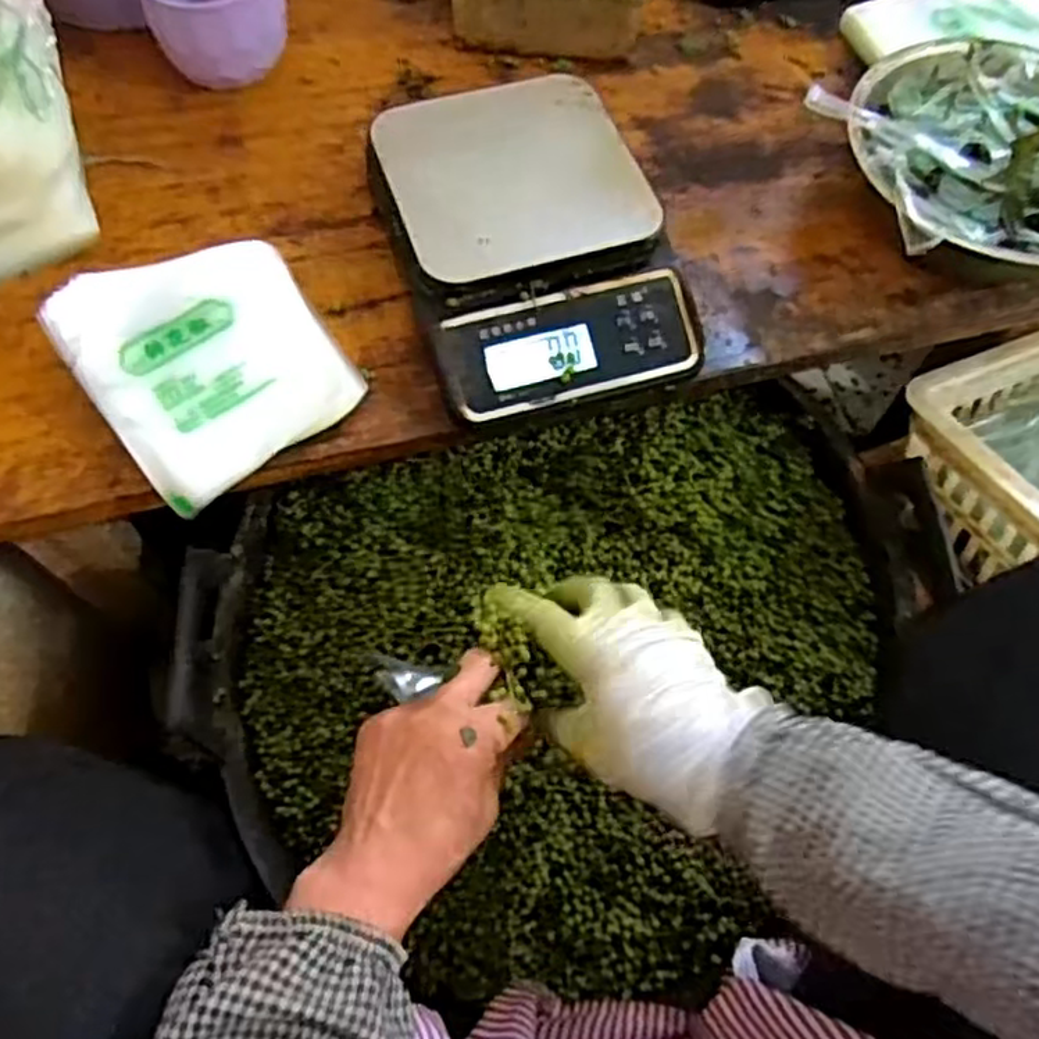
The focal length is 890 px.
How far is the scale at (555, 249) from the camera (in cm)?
52.0
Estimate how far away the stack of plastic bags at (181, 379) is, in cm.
49.3
